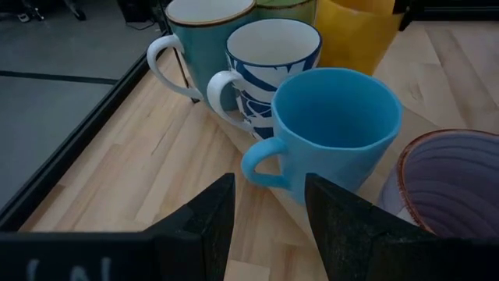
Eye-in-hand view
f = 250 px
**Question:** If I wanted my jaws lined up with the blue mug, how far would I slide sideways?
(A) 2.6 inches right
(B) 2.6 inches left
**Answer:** (A) 2.6 inches right

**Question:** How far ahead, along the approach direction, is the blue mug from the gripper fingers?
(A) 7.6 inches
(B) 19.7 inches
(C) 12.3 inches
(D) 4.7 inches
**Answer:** (D) 4.7 inches

